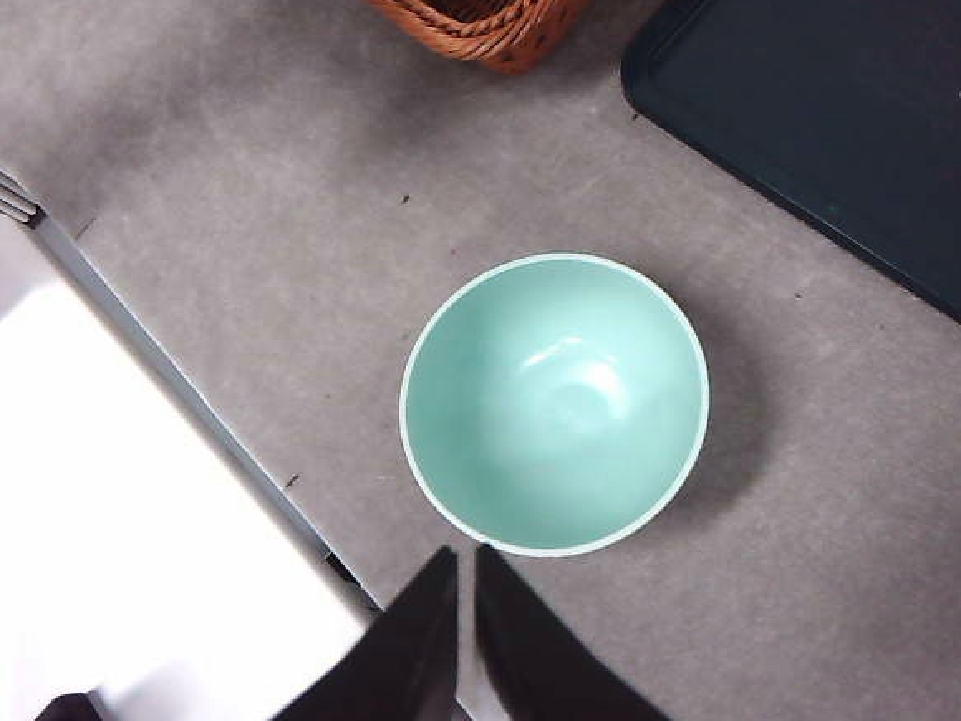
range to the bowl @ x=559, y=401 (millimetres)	337
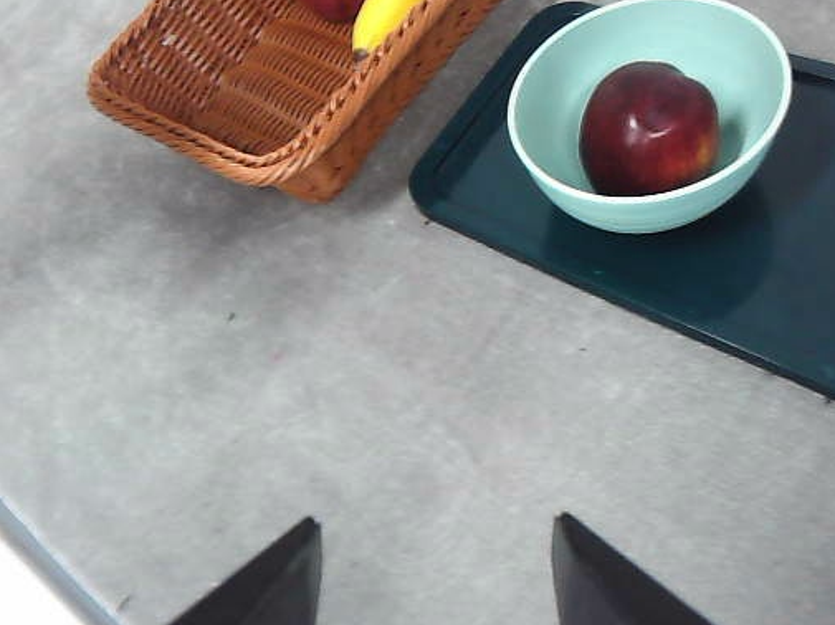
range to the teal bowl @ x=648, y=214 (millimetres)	315
